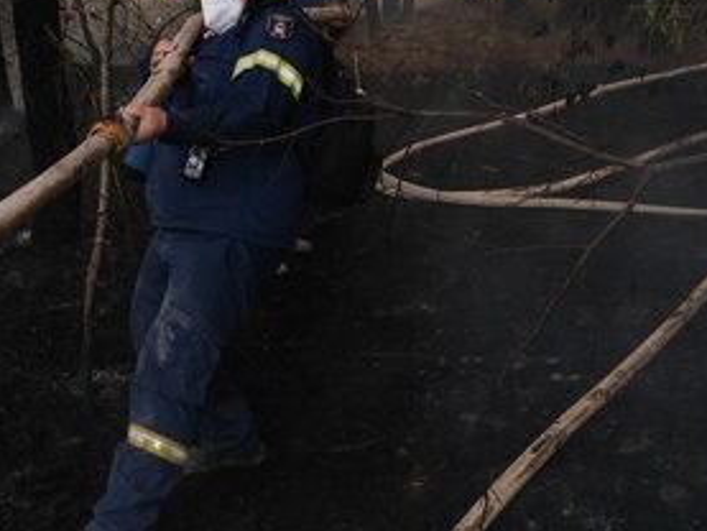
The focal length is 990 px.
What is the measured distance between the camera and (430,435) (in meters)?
4.28

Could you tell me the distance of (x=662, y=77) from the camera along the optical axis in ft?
27.5

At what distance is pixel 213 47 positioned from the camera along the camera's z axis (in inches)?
142

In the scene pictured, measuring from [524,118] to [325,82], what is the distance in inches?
32.0

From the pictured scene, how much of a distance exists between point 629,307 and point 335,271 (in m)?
1.53

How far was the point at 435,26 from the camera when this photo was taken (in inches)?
513

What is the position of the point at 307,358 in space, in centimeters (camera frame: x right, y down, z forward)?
(-23, 45, 487)

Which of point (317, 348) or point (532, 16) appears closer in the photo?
point (317, 348)

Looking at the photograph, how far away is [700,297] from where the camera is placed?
4.94 metres

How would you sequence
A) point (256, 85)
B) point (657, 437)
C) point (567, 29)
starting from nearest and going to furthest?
point (256, 85) → point (657, 437) → point (567, 29)

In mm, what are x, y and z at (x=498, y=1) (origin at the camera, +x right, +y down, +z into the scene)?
(1794, -3316, 12691)

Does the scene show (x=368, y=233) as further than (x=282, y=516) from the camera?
Yes

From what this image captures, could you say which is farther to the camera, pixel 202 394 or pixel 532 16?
pixel 532 16

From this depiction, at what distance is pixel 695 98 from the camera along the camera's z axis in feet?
28.0

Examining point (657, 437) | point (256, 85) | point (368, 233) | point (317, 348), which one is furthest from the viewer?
point (368, 233)

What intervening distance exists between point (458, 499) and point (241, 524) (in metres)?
0.82

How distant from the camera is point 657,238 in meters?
5.87

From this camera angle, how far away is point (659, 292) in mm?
5288

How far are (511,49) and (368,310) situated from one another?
20.7ft

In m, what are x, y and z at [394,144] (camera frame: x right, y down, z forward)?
(0.27, -0.84, 6.92)

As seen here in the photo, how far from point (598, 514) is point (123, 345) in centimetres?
236

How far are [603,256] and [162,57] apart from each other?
292 cm

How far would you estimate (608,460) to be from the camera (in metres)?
4.04
